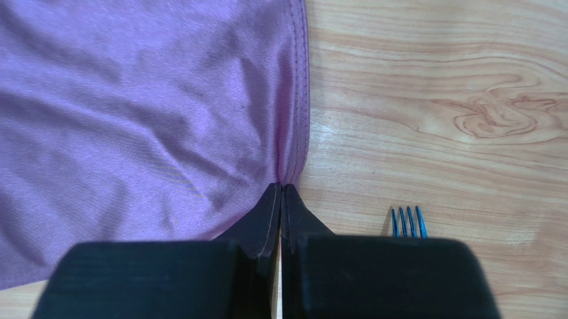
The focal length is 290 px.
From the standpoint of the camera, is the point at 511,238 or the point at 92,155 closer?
the point at 92,155

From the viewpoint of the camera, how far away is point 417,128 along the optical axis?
0.492 feet

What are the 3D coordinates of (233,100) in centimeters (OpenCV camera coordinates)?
(-2.3, -2.9, 14.0)

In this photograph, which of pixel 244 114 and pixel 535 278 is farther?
pixel 535 278

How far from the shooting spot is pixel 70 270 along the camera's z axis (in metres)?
0.03

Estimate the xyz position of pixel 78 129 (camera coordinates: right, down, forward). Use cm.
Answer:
(-10.2, -1.5, 14.2)

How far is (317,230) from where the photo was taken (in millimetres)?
88

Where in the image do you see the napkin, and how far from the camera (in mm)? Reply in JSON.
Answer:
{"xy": [133, 120], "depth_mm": 142}

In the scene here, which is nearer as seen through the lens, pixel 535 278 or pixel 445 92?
pixel 445 92

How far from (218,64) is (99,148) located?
7.6cm

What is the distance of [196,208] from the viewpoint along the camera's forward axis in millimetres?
158

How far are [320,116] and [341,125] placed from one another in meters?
0.01

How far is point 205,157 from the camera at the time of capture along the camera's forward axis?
5.86 inches

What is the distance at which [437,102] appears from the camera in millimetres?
146

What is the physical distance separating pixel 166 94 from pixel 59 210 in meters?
0.09

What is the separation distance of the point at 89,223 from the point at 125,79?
8.5 cm

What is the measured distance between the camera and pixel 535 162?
160 mm

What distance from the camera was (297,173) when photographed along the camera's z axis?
0.505 feet
